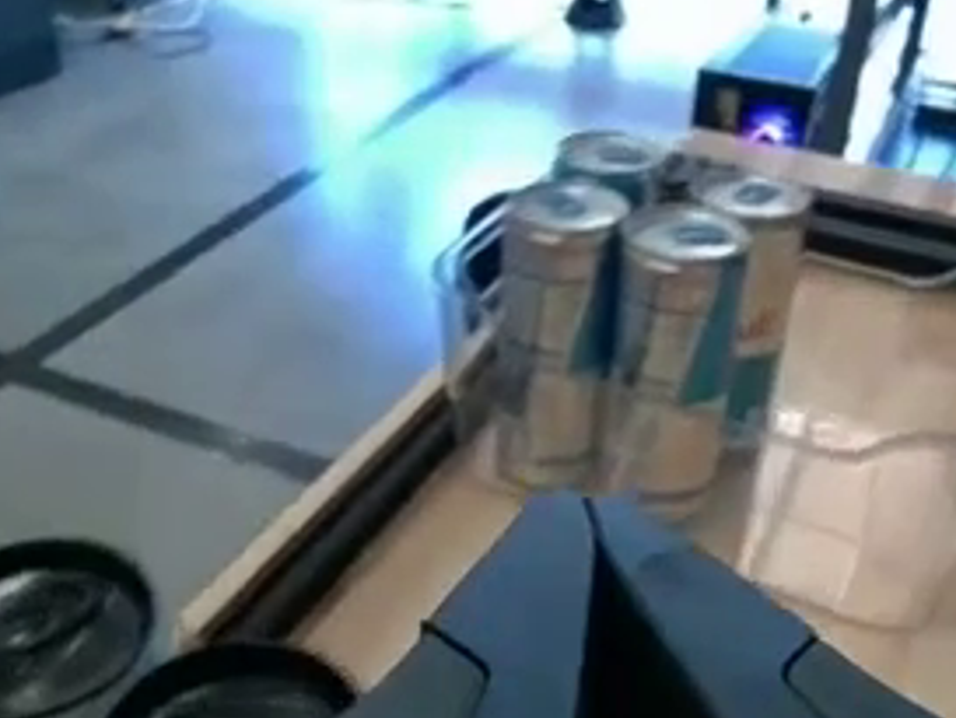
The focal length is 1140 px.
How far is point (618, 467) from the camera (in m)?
0.51
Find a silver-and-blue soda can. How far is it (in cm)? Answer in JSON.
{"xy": [565, 215], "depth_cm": 48.5}
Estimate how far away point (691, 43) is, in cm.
396.9
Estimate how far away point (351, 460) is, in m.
0.54
